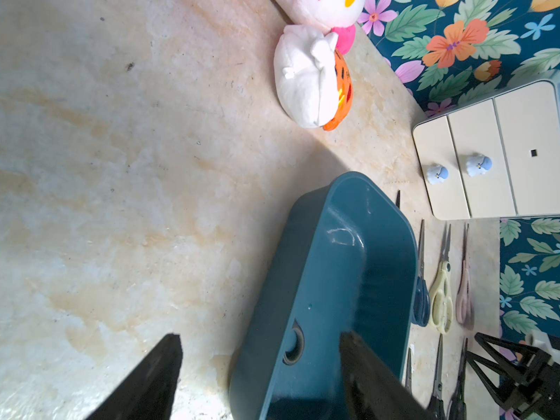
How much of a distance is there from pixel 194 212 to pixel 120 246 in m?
0.058

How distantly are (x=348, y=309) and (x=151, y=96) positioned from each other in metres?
0.296

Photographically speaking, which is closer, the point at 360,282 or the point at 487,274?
the point at 360,282

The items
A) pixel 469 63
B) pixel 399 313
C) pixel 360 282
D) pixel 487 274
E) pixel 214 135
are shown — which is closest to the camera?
pixel 214 135

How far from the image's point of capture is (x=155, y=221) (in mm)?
175

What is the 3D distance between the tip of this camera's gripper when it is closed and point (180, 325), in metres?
0.117

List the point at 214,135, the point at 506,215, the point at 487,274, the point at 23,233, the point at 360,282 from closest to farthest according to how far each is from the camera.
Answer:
1. the point at 23,233
2. the point at 214,135
3. the point at 360,282
4. the point at 506,215
5. the point at 487,274

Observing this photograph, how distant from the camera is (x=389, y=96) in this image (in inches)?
16.06

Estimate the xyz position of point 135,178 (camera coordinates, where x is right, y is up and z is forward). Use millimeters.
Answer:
(-109, 22, 169)

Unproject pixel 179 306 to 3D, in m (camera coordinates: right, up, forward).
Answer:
(-0.080, -0.072, 0.181)

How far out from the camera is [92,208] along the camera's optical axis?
152 millimetres

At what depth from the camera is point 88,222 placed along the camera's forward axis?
150mm

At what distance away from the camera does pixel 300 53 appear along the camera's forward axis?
0.215 m

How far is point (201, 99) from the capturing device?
0.205m

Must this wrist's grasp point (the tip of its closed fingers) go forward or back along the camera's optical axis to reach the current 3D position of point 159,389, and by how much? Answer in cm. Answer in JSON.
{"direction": "back", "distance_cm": 2.3}

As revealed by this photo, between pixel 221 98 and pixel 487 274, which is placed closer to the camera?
pixel 221 98

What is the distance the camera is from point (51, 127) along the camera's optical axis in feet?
0.467

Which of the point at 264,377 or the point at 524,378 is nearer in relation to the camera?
the point at 264,377

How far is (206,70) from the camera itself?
0.210m

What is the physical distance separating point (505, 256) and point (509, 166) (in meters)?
0.556

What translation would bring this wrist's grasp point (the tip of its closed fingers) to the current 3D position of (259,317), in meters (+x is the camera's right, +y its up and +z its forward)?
(-0.012, -0.036, 0.105)

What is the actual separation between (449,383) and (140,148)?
0.614m

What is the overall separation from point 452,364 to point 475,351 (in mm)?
116

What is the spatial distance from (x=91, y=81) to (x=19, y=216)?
0.096 m

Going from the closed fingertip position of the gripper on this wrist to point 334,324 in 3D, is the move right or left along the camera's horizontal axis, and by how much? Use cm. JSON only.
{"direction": "right", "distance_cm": 6.8}

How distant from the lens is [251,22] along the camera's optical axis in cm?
24.6

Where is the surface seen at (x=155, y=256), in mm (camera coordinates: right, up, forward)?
(-96, -33, 173)
